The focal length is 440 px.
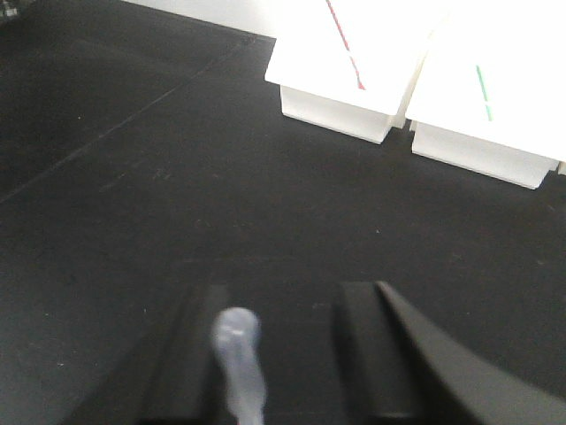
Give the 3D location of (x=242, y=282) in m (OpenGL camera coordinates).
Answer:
(-0.033, -0.066, -0.351)

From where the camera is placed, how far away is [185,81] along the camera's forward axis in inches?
23.94

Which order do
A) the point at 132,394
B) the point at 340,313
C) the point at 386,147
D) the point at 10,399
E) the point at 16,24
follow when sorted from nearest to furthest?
1. the point at 132,394
2. the point at 340,313
3. the point at 10,399
4. the point at 386,147
5. the point at 16,24

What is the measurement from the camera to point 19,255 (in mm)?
355

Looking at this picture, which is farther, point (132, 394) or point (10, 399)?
point (10, 399)

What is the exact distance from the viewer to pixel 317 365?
301mm

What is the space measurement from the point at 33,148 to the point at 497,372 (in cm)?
50.1

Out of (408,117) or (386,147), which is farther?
(386,147)

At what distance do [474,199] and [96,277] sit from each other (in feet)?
1.181

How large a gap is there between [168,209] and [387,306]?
0.338 m

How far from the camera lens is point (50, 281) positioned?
33.8 centimetres

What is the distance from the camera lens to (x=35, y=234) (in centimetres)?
37.4

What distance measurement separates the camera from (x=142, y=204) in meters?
0.412

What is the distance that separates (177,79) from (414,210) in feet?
1.232

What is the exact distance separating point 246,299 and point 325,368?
3.11 inches

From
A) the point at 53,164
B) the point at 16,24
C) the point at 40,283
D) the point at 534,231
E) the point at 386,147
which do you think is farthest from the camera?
the point at 16,24

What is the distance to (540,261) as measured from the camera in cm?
38.8

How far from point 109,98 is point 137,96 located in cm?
3.4

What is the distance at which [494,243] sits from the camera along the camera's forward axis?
40.2 centimetres

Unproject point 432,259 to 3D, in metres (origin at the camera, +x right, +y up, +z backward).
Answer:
(0.129, -0.052, -0.382)

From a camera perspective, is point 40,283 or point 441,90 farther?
point 441,90

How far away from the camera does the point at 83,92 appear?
563mm

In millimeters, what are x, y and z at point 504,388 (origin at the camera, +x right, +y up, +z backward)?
(34, -29, -69)
